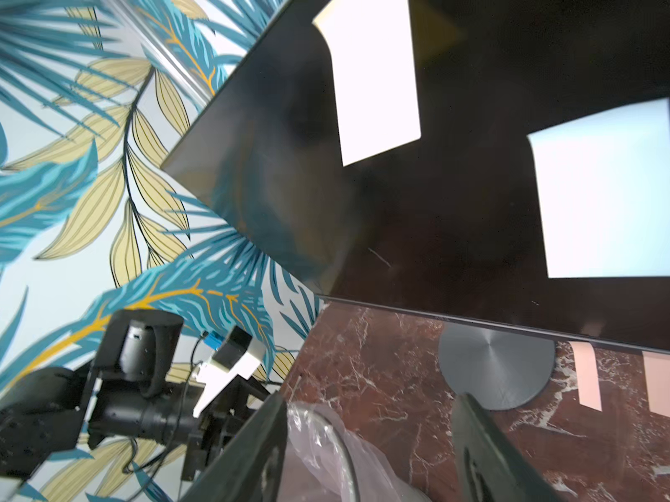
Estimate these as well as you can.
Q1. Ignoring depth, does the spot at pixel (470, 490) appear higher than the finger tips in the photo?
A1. No.

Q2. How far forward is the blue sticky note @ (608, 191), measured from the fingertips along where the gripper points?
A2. 6.9 centimetres.

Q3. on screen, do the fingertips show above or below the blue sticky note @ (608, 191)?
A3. Below.

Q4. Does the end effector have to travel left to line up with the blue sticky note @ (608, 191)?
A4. No.

